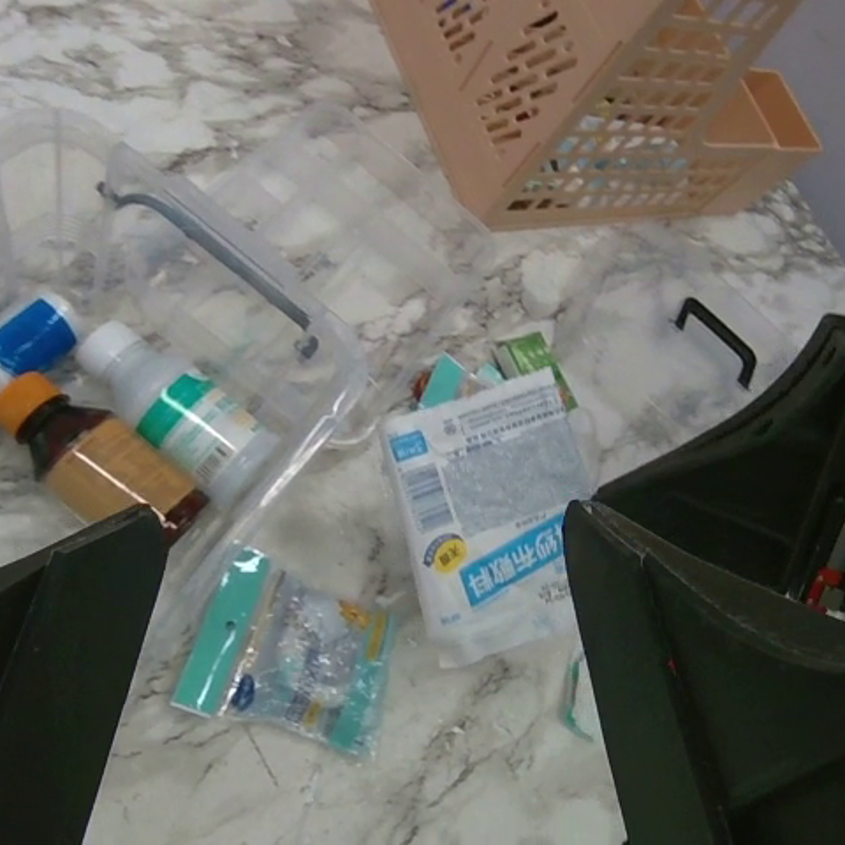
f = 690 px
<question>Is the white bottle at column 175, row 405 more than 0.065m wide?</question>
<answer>no</answer>
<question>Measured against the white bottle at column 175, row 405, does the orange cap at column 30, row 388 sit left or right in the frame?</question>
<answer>left</answer>
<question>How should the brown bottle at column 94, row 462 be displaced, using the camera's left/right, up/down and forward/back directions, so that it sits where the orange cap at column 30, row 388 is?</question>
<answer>left by 0.032m, up by 0.032m, forward by 0.009m</answer>
